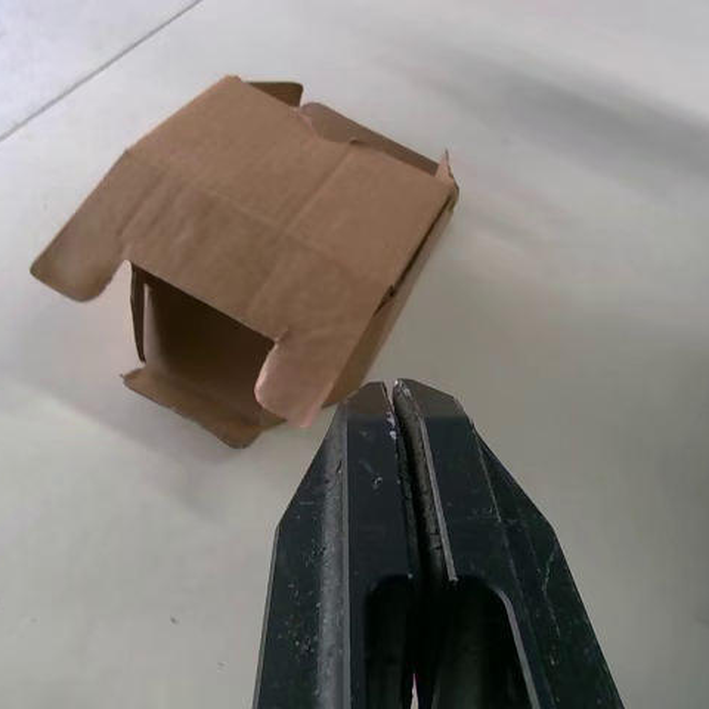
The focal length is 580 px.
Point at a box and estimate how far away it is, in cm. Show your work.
Position in the image: (273, 228)
Edges: (109, 170), (389, 329)
Size in the image = √((389 - 109)² + (329 - 170)²) = 322 px
Physical size ≈ 10.5 cm
Distance = focal length × physical size / size in the image = 580 × 10.5 / 322 = 18.9 cm
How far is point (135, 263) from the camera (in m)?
0.18
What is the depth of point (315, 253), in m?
0.18
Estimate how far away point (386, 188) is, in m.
0.21
